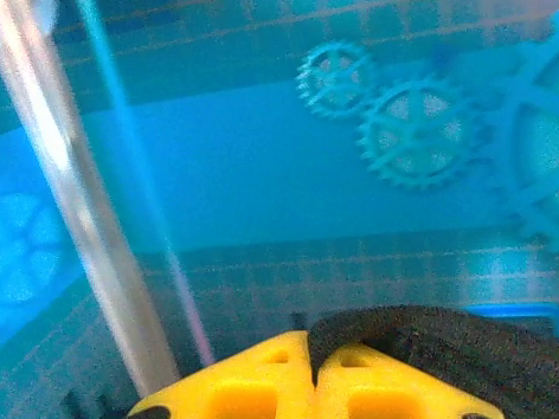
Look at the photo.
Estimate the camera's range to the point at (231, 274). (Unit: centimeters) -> About 60.2 cm
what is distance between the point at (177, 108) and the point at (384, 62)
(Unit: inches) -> About 9.1 in
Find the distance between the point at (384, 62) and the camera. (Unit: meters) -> About 0.444 m
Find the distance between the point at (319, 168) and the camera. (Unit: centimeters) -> About 51.0 cm
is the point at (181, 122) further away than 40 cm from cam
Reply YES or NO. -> YES
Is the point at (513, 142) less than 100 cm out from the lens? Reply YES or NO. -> YES
